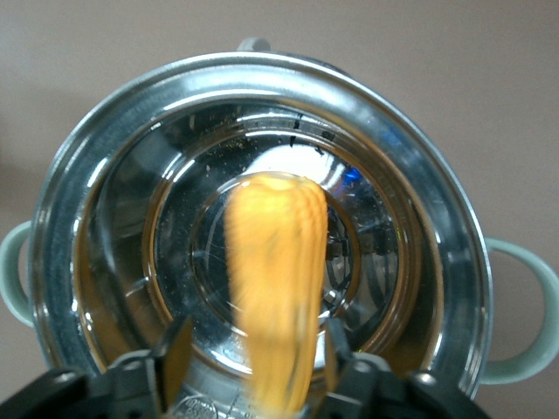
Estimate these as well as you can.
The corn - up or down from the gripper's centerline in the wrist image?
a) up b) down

a) up

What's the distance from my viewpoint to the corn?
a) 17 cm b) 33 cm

a) 17 cm

